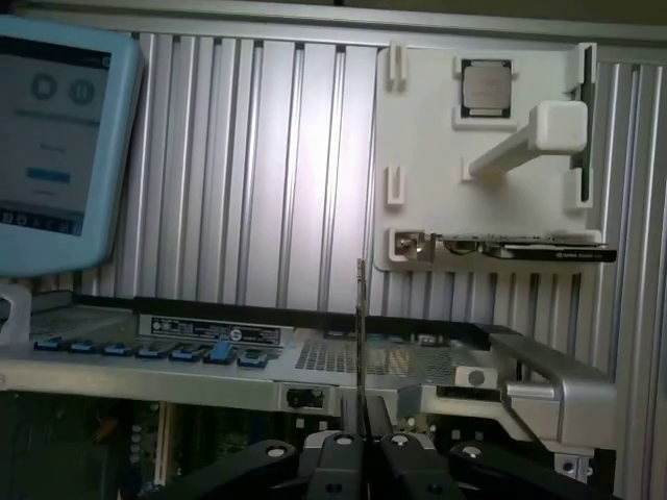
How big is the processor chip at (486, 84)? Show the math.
Real span ≈ 5.2 cm
Edge pixels: (486, 60), (486, 117)
Span in pixels = 117 - 60 = 57 px
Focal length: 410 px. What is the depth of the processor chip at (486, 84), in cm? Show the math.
Depth = focal length * real span / span in pixels = 410 * 5.2 / 57 = 37.4 cm
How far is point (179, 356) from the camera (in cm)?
24.0
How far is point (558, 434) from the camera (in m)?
0.221
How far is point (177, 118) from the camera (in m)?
0.389
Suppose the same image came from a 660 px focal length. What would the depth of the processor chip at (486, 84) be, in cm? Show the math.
Depth = focal length * real span / span in pixels = 660 * 5.2 / 57 = 60.2 cm
